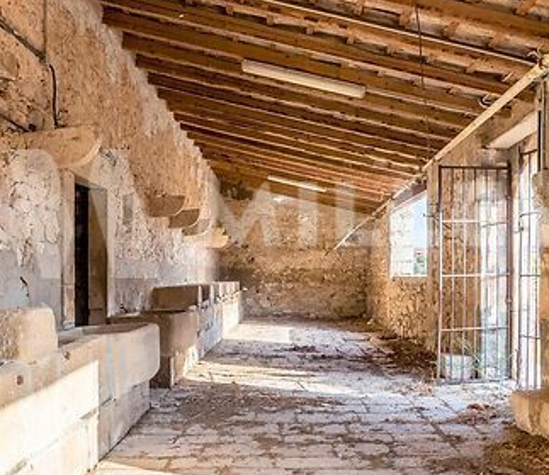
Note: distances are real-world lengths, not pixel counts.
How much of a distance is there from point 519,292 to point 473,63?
9.38 feet

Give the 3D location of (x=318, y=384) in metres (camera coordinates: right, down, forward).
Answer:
(0.44, 1.42, 6.73)

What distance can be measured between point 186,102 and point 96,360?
5724mm

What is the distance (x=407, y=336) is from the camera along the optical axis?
1066cm

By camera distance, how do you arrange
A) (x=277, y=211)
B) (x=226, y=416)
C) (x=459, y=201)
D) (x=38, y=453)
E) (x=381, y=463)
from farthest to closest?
1. (x=277, y=211)
2. (x=459, y=201)
3. (x=226, y=416)
4. (x=381, y=463)
5. (x=38, y=453)

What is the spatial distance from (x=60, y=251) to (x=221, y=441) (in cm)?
190

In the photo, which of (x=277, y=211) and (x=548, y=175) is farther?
(x=277, y=211)

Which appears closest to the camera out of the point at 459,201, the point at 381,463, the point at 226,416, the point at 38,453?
the point at 38,453

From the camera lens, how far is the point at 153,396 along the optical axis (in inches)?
241

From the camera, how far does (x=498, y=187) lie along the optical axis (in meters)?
7.35

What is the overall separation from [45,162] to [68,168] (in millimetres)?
172

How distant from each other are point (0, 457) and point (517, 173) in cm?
584

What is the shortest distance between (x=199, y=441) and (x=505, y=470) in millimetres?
1919

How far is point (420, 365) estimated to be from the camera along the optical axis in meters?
7.90

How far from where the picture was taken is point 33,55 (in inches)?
192

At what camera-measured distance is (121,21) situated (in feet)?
21.6

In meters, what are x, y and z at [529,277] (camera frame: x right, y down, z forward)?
(2.64, 0.42, 6.96)

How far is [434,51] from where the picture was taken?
5229 millimetres

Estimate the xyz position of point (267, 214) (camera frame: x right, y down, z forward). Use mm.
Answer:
(-141, -571, 17098)

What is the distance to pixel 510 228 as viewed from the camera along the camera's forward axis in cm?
714

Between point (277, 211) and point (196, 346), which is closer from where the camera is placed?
point (196, 346)

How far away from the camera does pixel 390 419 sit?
203 inches

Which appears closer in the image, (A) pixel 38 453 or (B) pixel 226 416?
(A) pixel 38 453
